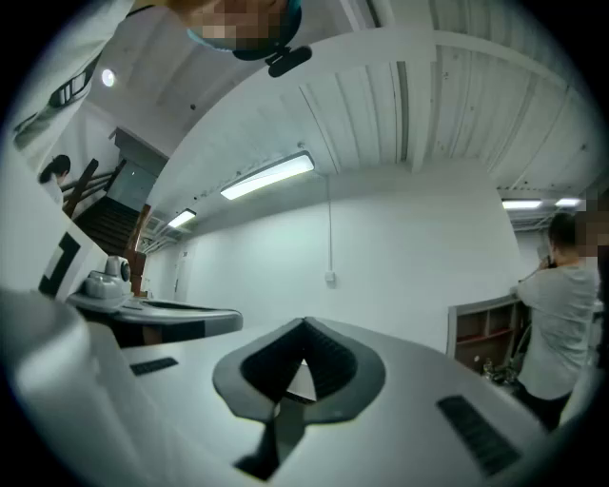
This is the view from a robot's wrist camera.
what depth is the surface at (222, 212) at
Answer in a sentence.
The range from the camera to the surface at (222, 212) is 2.63m.
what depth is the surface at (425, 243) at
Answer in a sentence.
The range from the camera to the surface at (425, 243) is 1.08m.
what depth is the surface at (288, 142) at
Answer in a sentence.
The range from the camera to the surface at (288, 142) is 1.31m.
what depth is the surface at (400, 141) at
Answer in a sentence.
The range from the camera to the surface at (400, 141) is 1.16m.
